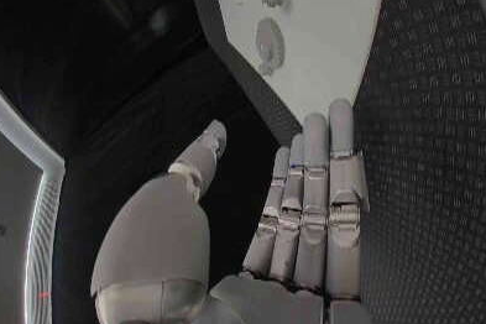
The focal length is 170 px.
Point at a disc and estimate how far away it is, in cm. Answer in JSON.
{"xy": [268, 43], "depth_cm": 19.0}
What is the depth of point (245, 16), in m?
0.239
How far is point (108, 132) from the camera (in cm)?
99.6
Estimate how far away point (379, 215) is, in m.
0.141
